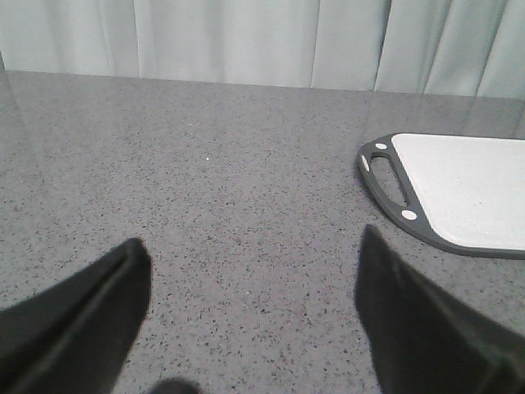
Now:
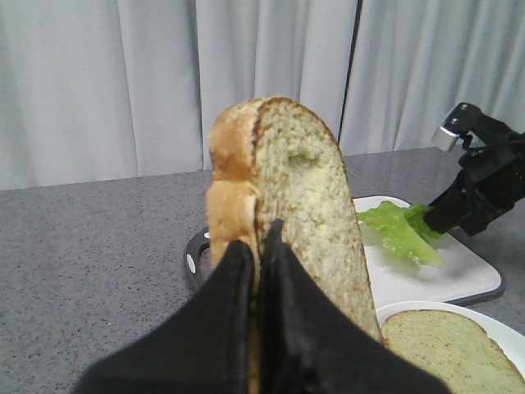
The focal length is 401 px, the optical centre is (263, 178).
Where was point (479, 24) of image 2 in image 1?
out of view
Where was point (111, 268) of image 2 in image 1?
[288, 156]
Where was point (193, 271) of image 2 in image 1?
[367, 170]
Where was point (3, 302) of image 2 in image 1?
[204, 162]
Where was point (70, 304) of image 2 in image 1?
[256, 175]
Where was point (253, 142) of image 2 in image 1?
out of view
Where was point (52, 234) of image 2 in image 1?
[239, 121]
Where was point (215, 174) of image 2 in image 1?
moved
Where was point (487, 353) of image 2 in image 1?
out of view
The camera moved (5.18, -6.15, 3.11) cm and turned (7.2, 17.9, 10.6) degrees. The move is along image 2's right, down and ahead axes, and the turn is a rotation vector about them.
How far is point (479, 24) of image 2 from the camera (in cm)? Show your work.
Same point in image 1: out of view, so can't triangulate
Estimated depth ≈ 80.1 cm
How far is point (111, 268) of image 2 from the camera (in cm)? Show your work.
Same point in image 1: (288, 156)
Lens distortion: small
With the camera's turn undone = (288, 156) rotated by (-7.2, -17.9, -10.6) degrees = (161, 214)
Parallax in y = 214 - 268 = -54 px
Pixels from centre = 214 - 178 = 36 px
Depth = (focal length · move down - pixels from centre · move ahead) / parallax = (401 · (-6.15) - 36 · 3.11) / (-54) = (-2466.15 - 111.96) / (-54) = -2578.11 / (-54) = 47.7 cm
